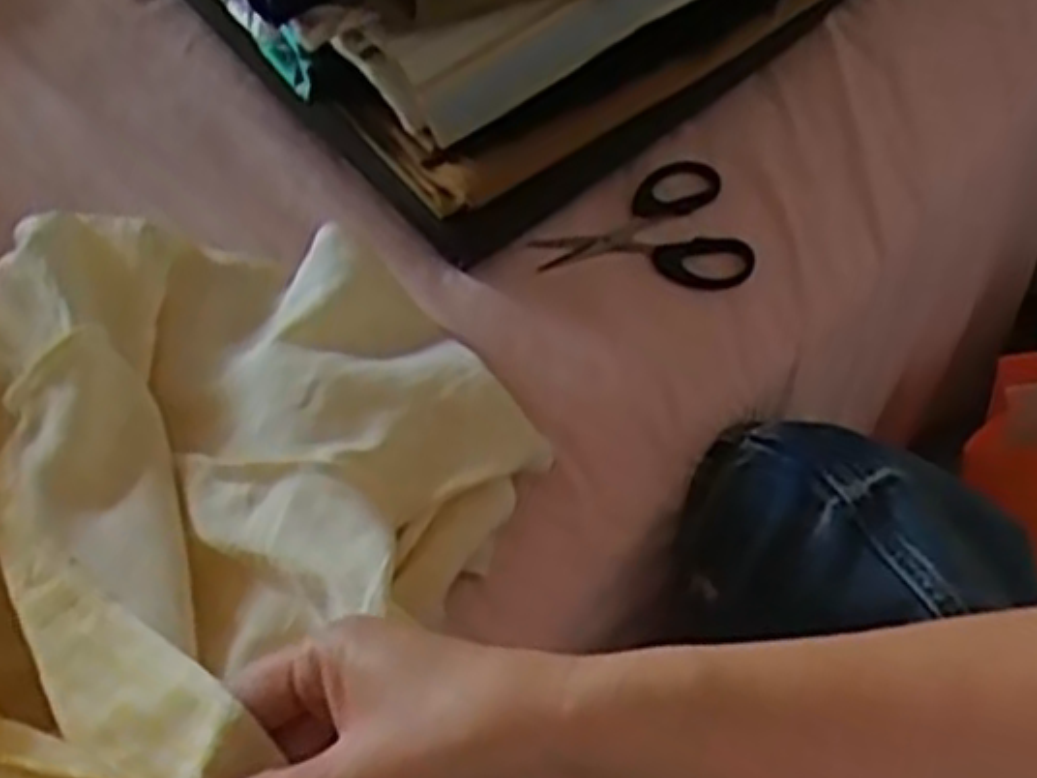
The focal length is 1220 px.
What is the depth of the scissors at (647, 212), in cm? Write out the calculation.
Opposite edges: (527, 249), (754, 251)
Real span across the line of sight ≈ 10.9 cm
Span in pixels = √((754 − 527)² + (251 − 249)²) = 227 px
Depth = focal length × real span / span in pixels = 1220 × 10.9 / 227 = 58.6 cm
